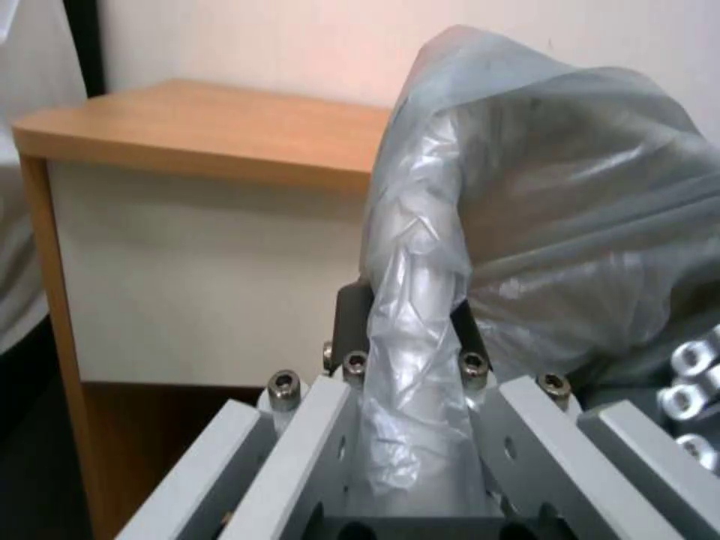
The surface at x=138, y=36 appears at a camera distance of 517 millimeters.
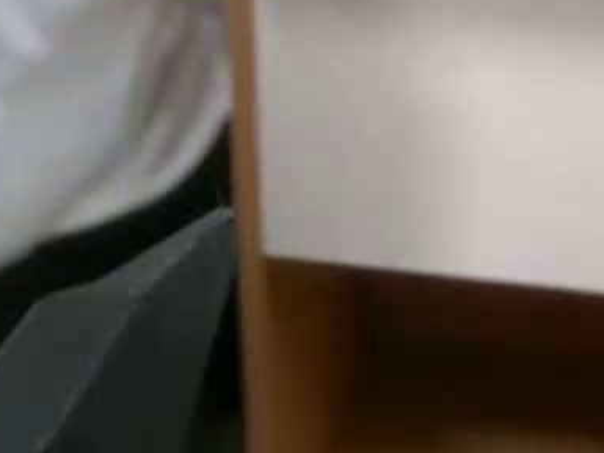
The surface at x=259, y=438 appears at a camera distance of 471 millimeters.
